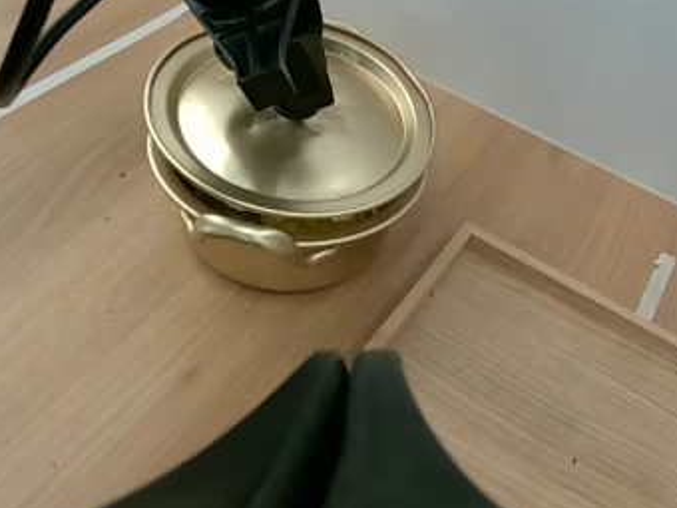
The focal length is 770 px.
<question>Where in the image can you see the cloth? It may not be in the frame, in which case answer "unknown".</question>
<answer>unknown</answer>
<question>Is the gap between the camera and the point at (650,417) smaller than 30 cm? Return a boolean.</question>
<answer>false</answer>
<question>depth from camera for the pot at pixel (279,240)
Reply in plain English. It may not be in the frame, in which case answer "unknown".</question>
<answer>Somewhere near 39.9 cm.</answer>
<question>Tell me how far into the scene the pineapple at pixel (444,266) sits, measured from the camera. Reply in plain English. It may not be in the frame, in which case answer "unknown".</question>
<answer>unknown</answer>
